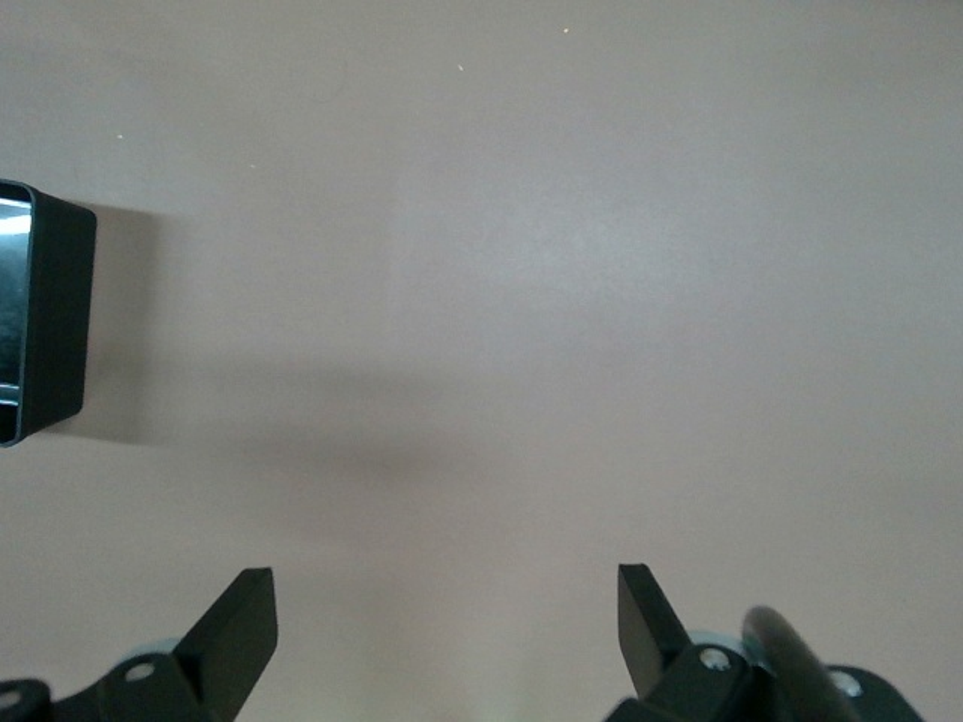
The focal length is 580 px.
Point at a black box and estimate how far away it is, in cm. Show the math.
Position in the image: (48, 233)
Opposite edges: (48, 196), (48, 424)
Span in pixels = 424 − 196 = 228 px
Real span ≈ 22.0 cm
Depth = focal length × real span / span in pixels = 580 × 22.0 / 228 = 56.0 cm
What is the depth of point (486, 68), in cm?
60.1
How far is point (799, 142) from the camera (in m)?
0.614
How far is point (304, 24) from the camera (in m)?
0.593
